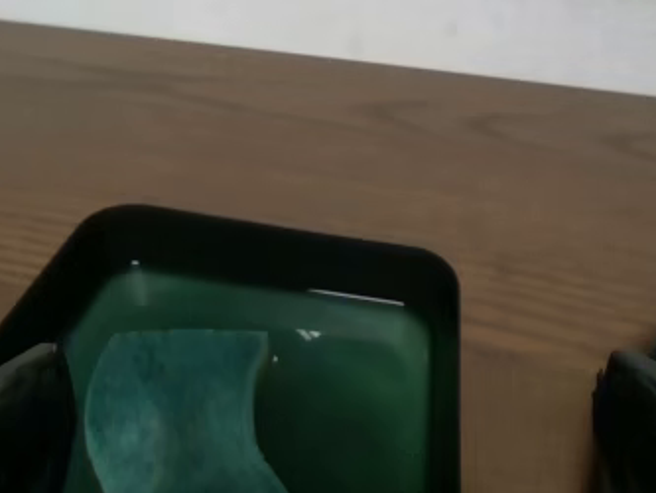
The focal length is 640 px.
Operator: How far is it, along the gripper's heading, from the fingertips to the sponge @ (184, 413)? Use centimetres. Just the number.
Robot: 10.3
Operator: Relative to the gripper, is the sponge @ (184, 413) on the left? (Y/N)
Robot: Y.
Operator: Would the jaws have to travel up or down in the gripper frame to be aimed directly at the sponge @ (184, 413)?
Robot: down
